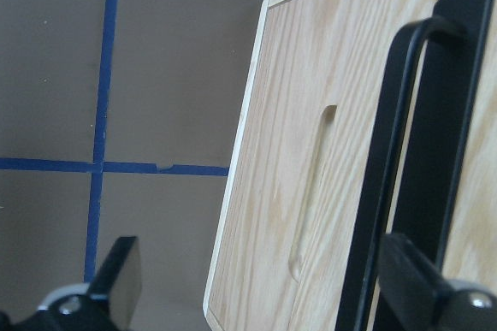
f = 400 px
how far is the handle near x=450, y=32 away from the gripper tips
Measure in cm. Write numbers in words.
Thirteen centimetres.

